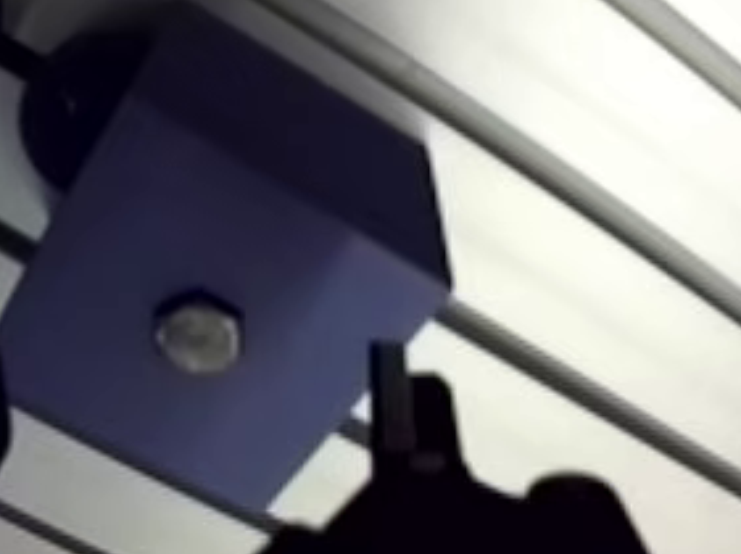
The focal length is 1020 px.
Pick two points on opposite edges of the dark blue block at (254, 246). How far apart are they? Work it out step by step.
Actual size ≈ 9.6 cm
Opposite edges: (134, 460), (337, 99)
Apparent size = √((337 − 134)² + (460 − 99)²) = 414 px
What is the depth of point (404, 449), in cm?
13.3
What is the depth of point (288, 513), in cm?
32.6
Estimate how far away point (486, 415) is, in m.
0.304
